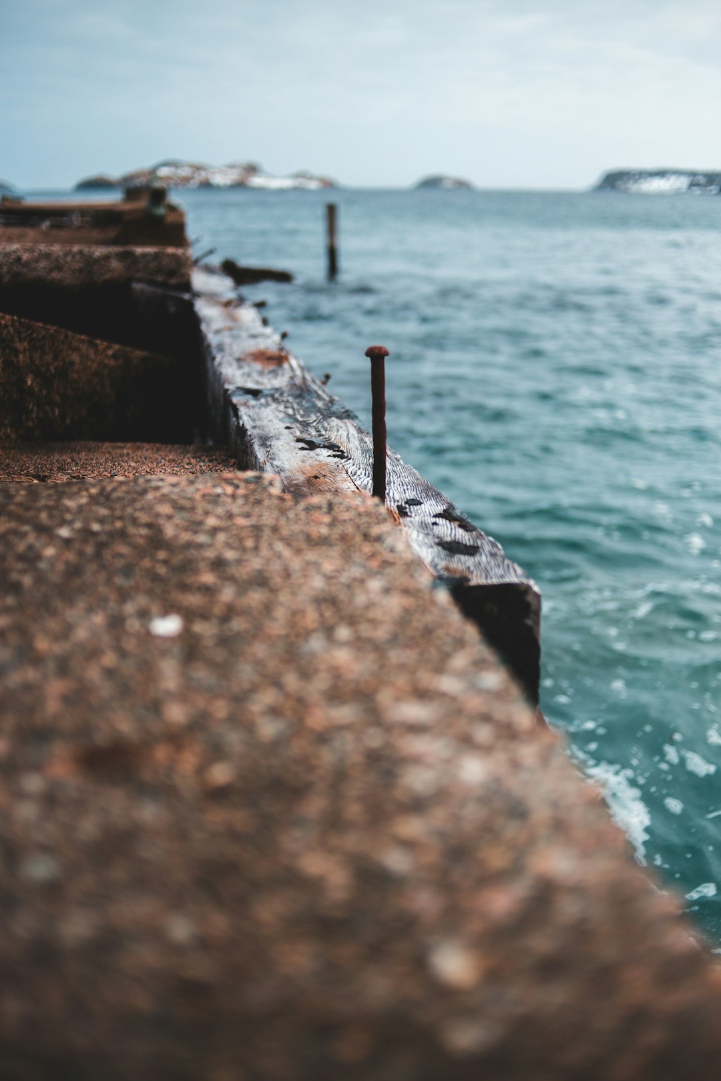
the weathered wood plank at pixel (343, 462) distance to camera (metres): 1.586
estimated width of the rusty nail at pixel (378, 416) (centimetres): 2.0
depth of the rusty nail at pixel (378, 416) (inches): 55.3
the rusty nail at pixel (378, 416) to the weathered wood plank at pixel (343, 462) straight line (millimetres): 196
